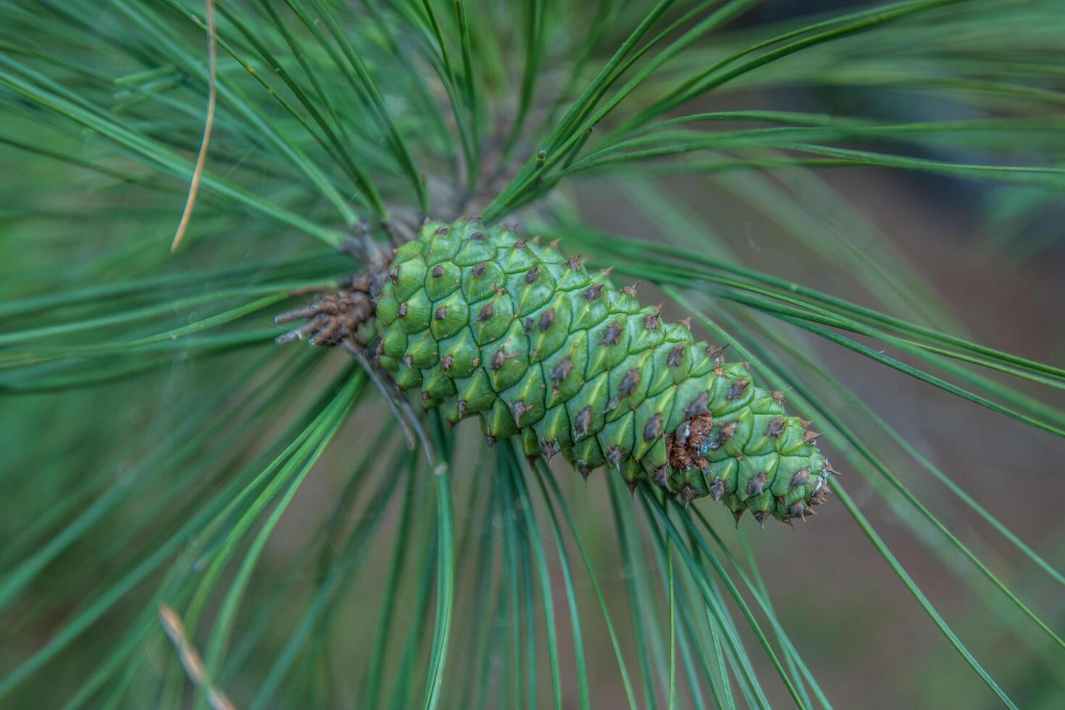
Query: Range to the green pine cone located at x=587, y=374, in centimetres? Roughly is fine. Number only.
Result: 17
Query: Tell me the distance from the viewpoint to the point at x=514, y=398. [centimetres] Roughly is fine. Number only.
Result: 17
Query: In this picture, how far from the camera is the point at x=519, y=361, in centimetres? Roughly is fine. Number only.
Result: 17
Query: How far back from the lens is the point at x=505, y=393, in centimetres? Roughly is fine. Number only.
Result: 17
